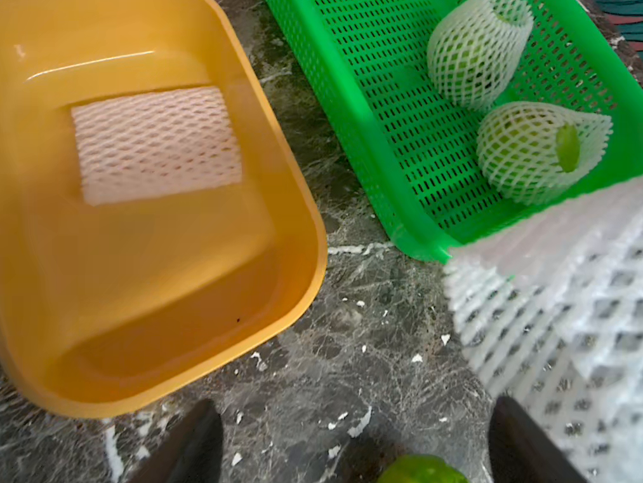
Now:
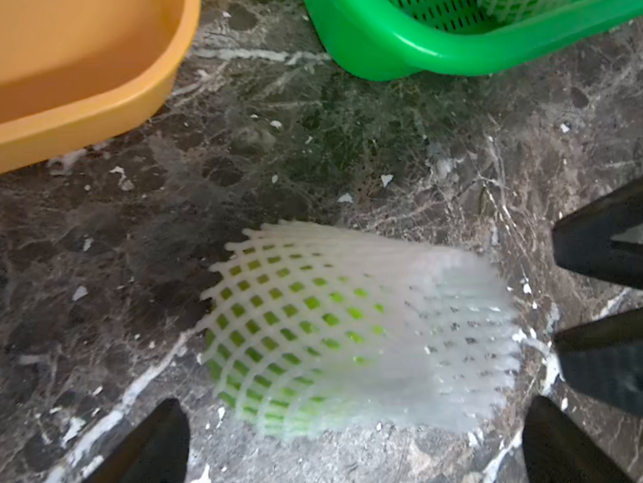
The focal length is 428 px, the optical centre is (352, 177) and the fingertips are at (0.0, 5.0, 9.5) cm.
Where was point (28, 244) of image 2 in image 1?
[200, 422]
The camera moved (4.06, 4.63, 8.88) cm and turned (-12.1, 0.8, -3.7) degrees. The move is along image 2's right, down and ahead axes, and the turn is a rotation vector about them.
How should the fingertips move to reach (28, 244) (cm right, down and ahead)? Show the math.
In image 1: (200, 422)
Lens distortion: small
Without the rotation = (200, 422) rotated by (12.1, -0.8, 3.7) degrees = (195, 305)
Disparity in x = 195 − 28 = 167 px
Pixels from centre = 195 − 352 = -157 px
Depth = (focal length × move right − pixels from centre × move ahead) / disparity = (428 × 4.06 − (-157) × 8.88) / 167 = (1737.68 − (-1394.16)) / 167 = 3131.84 / 167 = 18.8 cm
Right of the camera = (x − centre x) × depth / focal length = (28 − 352) × 18.8 / 428 = -14.2 cm
Down from the camera = (y − centre y) × depth / focal length = (244 − 177) × 18.8 / 428 = 2.9 cm
Offset = (right, down, depth) − fingertips = (-14.2, 2.9, 18.8) − (0.0, 5.0, 9.5) = (-14.2, -2.1, 9.3) cm
Between the fingers? no
